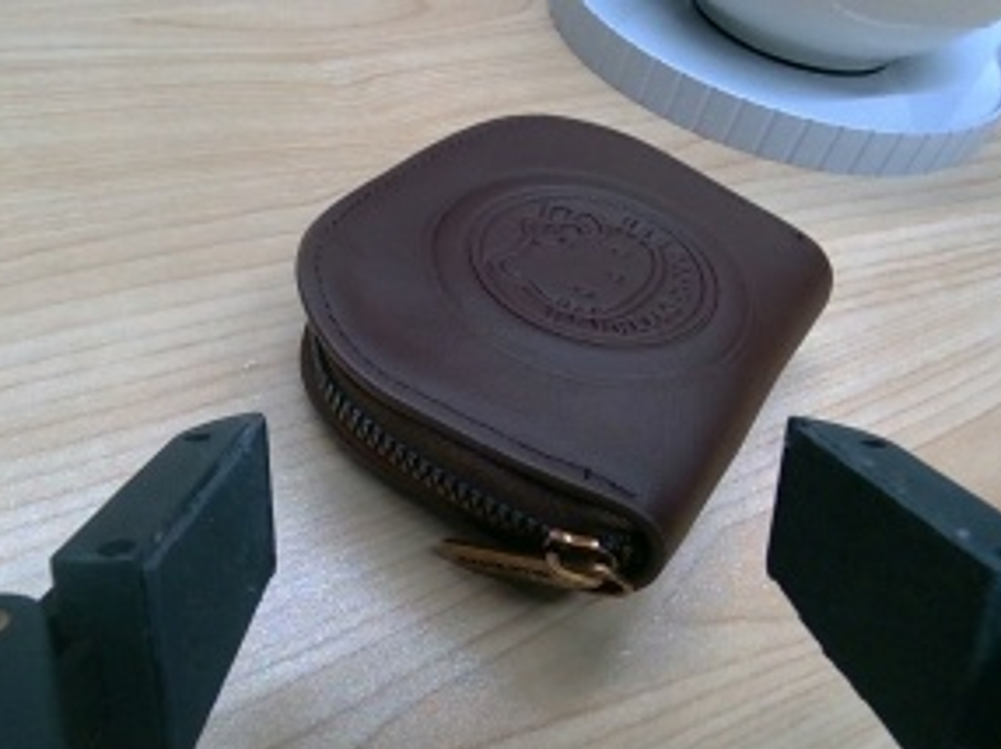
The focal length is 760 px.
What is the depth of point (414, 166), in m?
0.158
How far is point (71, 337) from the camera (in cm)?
15.5
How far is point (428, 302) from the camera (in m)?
0.133
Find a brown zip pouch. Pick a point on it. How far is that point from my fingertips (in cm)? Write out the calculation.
Where the fingertips would meet: pixel (516, 470), depth ≈ 11.4 cm
Brown zip pouch: pixel (561, 302), depth ≈ 13.9 cm
Forward = object depth - fingertip depth = 13.9 - 11.4 = 2.5 cm
Right of the fingertips ≈ 1.0 cm
Down from the fingertips ≈ -2.9 cm
Distance = √(forward² + right² + down²) = √(2.5² + 1.0² + (-2.9)²) = 4.0 cm
